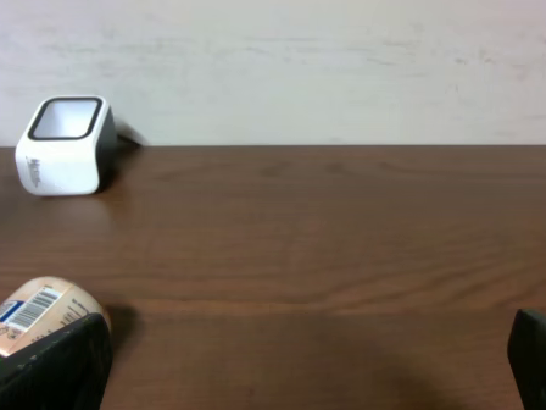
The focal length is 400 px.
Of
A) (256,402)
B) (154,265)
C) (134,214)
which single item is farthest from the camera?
(134,214)

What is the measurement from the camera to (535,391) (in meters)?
0.082

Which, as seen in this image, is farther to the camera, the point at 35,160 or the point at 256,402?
the point at 35,160

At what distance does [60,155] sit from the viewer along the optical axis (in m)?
0.458

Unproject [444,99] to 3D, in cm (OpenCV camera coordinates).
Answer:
(25.0, -15.4, 55.5)

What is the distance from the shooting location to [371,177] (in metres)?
0.512

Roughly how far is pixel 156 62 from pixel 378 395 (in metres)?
0.486

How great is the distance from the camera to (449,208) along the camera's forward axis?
0.442 meters

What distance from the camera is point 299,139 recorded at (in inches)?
23.42

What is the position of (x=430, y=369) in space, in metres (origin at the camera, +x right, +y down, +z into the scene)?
(0.110, 0.114, 0.266)

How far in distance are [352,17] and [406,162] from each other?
0.207 metres

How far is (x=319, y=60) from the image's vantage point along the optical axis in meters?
0.535

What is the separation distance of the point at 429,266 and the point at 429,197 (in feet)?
0.440

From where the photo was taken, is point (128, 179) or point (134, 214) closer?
point (134, 214)

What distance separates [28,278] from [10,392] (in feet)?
1.131

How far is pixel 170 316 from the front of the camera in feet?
1.043

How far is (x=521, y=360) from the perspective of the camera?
0.087 meters

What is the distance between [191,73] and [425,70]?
32.4 centimetres

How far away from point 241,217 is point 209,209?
0.043 m

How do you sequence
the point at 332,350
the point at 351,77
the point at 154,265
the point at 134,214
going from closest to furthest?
the point at 332,350 < the point at 154,265 < the point at 134,214 < the point at 351,77

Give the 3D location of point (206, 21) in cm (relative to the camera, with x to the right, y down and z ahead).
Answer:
(-8.4, -23.6, 51.5)

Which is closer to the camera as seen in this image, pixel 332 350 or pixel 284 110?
pixel 332 350

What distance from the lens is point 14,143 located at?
0.613 m
